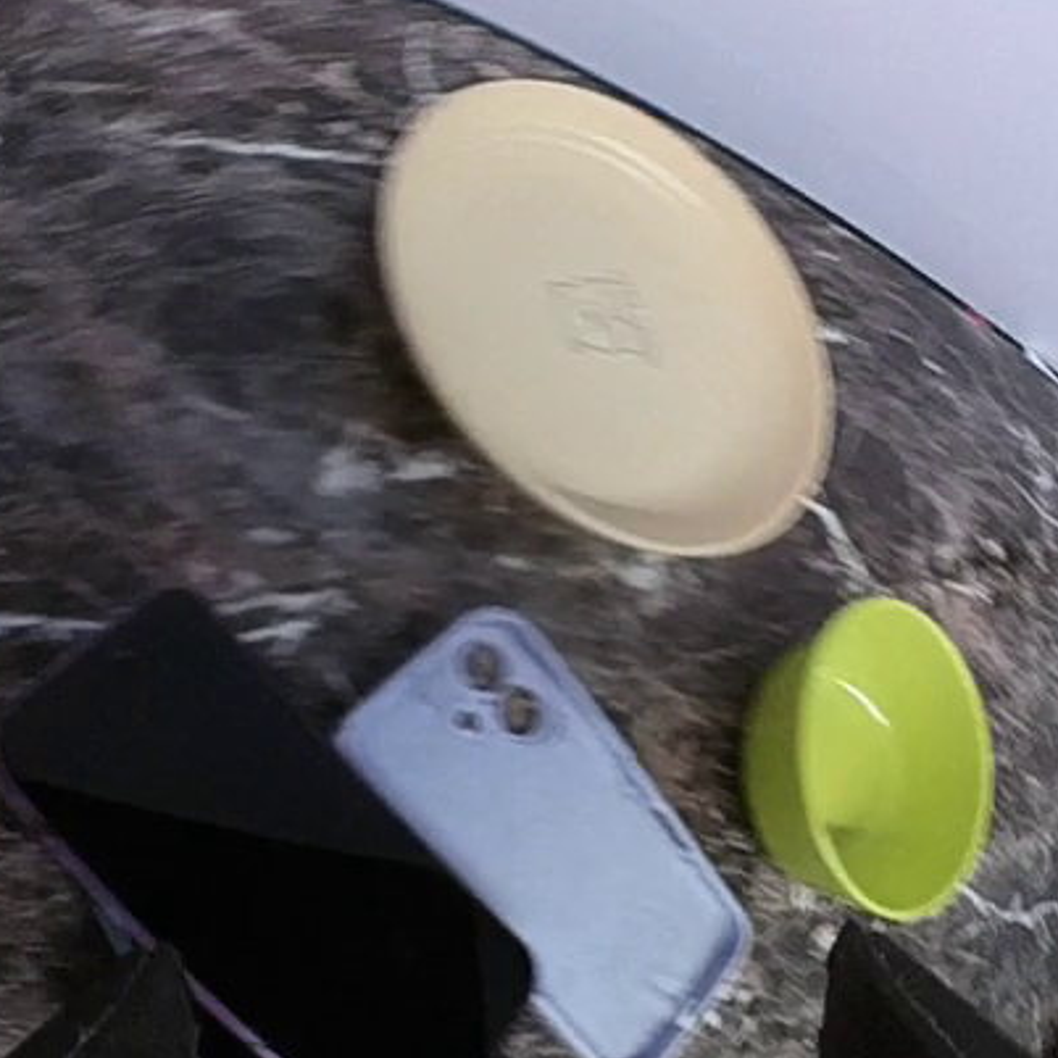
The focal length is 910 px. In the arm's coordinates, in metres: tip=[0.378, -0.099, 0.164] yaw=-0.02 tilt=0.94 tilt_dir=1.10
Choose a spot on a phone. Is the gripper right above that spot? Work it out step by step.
Phone: pixel (209, 819)
Spot straight below the gripper: (247, 933)
Error right in the picture ~ -0.009 m
Error up in the picture ~ 0.026 m
Picture right, in the arm's axes = (cos(yaw), sin(yaw)) = (cos(-0.02), sin(-0.02)) = (1.000, -0.020)
Picture up, in the arm's axes = (-sin(yaw), cos(yaw)) = (0.020, 1.000)
Move = error right * picture right + error up * picture up = -0.009 * (1.000, -0.020) + 0.026 * (0.020, 1.000) = (-0.008, 0.026) m
Target = tip + move = (0.378, -0.099) + (-0.008, 0.026) = (0.370, -0.073) m
Length of the move = sqrt((-0.008)**2 + 0.026**2) = 0.027 m
Lined up (within 0.02 m)? 0.027 >= 0.02, so no
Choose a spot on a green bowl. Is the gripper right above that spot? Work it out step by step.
Green bowl: pixel (869, 764)
Spot straight below the gripper: (247, 933)
Error right in the picture ~ 0.244 m
Error up in the picture ~ 0.049 m
Picture right, in the arm's axes = (cos(yaw), sin(yaw)) = (cos(-0.02), sin(-0.02)) = (1.000, -0.020)
Picture up, in the arm's axes = (-sin(yaw), cos(yaw)) = (0.020, 1.000)
Move = error right * picture right + error up * picture up = 0.244 * (1.000, -0.020) + 0.049 * (0.020, 1.000) = (0.245, 0.044) m
Target = tip + move = (0.378, -0.099) + (0.245, 0.044) = (0.623, -0.055) m
Length of the move = sqrt(0.245**2 + 0.044**2) = 0.249 m
Lined up (within 0.02 m)? 0.249 >= 0.02, so no
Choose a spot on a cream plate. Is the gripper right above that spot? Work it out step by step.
Cream plate: pixel (601, 306)
Spot straight below the gripper: (247, 933)
Error right in the picture ~ 0.126 m
Error up in the picture ~ 0.221 m
Picture right, in the arm's axes = (cos(yaw), sin(yaw)) = (cos(-0.02), sin(-0.02)) = (1.000, -0.020)
Picture up, in the arm's axes = (-sin(yaw), cos(yaw)) = (0.020, 1.000)
Move = error right * picture right + error up * picture up = 0.126 * (1.000, -0.020) + 0.221 * (0.020, 1.000) = (0.130, 0.218) m
Target = tip + move = (0.378, -0.099) + (0.130, 0.218) = (0.508, 0.119) m
Length of the move = sqrt(0.130**2 + 0.218**2) = 0.254 m
Lined up (within 0.02 m)? 0.254 >= 0.02, so no
